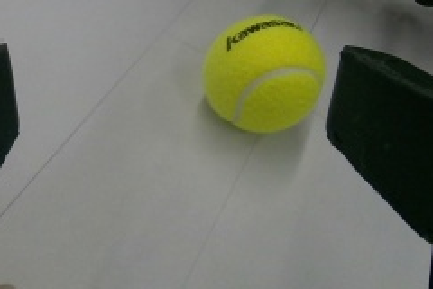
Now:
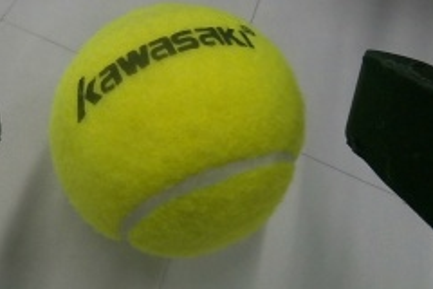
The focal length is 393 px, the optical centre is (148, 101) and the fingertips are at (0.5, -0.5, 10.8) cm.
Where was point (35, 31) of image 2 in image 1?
[180, 39]
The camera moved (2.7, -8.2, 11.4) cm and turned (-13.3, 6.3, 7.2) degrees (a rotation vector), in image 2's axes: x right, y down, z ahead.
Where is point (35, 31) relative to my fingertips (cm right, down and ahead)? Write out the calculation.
Same point in image 1: (180, 39)
Lens distortion: small
Corrected for the turn = (180, 39) rotated by (13.3, -6.3, -7.2) degrees = (123, -61)
Parallax in y = -61 − 31 = -92 px
Pixels from centre = -61 − 101 = -162 px
Depth = (focal length × move down − pixels from centre × move ahead) ÷ parallax = (393 × (-8.2) − (-162) × 11.4) ÷ (-92) = (-3222.6 − (-1846.8)) ÷ (-92) = -1375.8 ÷ (-92) = 15.0 cm
Right of the camera = (x − centre x) × depth ÷ focal length = (35 − 148) × 15.0 ÷ 393 = -4.3 cm
Down from the camera = (y − centre y) × depth ÷ focal length = (31 − 101) × 15.0 ÷ 393 = -2.7 cm
Offset = (right, down, depth) − fingertips = (-4.3, -2.7, 15.0) − (0.5, -0.5, 10.8) = (-4.8, -2.2, 4.2) cm
Would the fingertips close on that exact spot? no
